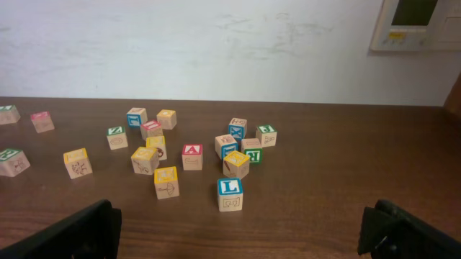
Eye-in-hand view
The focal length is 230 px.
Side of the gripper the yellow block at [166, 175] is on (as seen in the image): left
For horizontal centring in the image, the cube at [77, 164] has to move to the right.
